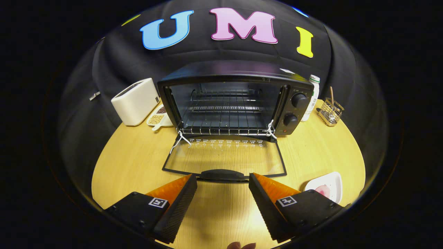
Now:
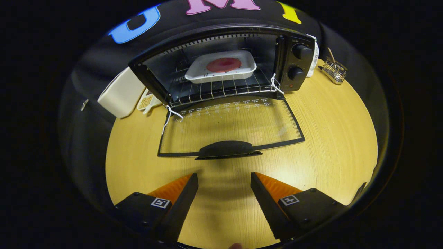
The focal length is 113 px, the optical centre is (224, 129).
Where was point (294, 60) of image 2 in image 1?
[290, 108]
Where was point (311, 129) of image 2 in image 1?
[296, 167]
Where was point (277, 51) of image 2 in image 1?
[278, 99]
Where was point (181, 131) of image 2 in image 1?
[185, 155]
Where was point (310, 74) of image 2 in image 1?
[305, 119]
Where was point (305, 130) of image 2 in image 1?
[290, 167]
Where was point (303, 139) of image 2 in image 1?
[285, 174]
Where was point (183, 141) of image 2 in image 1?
[186, 163]
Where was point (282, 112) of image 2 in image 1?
[273, 153]
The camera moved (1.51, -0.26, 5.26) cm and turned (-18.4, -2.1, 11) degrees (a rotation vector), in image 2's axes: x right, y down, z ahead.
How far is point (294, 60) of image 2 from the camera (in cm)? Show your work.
Same point in image 1: (290, 108)
Lens distortion: too large to triangulate
Depth ≈ 14.5 cm
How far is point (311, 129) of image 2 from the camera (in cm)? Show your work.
Same point in image 1: (296, 167)
Lens distortion: too large to triangulate
Depth ≈ 20.9 cm
